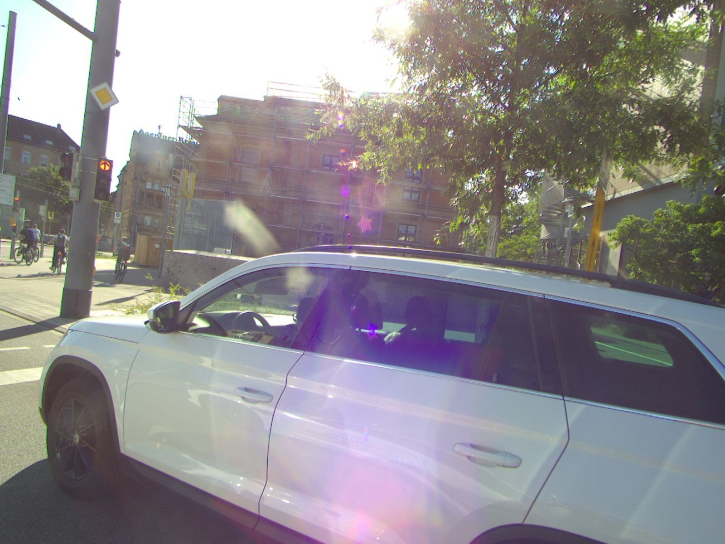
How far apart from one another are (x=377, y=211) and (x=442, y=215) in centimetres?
482

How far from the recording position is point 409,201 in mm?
33517

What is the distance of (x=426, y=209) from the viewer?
1304 inches

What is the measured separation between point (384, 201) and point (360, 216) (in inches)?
81.0

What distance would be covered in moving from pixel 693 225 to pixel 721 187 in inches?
802

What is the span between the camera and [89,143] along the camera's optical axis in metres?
8.76

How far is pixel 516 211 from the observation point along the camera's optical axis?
232 inches

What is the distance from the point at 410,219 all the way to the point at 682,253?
1715 centimetres

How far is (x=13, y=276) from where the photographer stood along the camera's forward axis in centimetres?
1502

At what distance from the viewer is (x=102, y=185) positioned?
8.73 meters

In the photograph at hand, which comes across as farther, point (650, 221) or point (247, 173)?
point (247, 173)

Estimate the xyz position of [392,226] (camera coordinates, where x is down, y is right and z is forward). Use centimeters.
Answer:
(-320, 222, 3330)

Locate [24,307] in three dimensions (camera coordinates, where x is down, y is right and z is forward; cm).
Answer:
(74, -738, 954)

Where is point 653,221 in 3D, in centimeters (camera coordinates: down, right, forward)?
(-227, 1363, 2141)

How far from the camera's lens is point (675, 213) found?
75.0 feet

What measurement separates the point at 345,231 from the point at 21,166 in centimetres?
7066

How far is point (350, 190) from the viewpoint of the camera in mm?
32635

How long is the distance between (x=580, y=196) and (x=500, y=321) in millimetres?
3659

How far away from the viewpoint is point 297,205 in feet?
107

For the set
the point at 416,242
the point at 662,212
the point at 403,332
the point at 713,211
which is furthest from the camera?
the point at 416,242

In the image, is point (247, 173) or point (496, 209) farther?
point (247, 173)

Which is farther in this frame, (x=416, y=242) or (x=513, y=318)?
(x=416, y=242)

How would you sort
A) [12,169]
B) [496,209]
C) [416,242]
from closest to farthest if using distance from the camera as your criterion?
[496,209] < [416,242] < [12,169]
